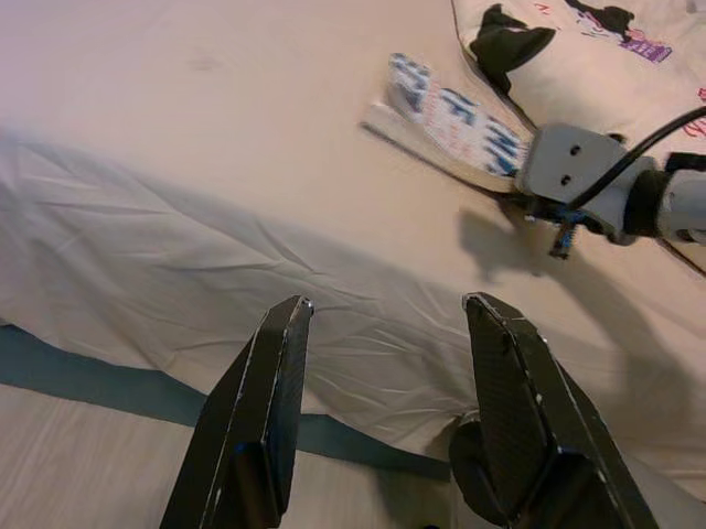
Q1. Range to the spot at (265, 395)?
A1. About 0.07 m.

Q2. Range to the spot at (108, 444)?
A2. About 0.57 m.

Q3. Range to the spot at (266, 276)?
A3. About 0.29 m.

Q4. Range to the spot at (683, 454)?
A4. About 0.37 m.

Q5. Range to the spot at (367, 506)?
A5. About 0.62 m.

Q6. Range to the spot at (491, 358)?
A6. About 0.09 m.

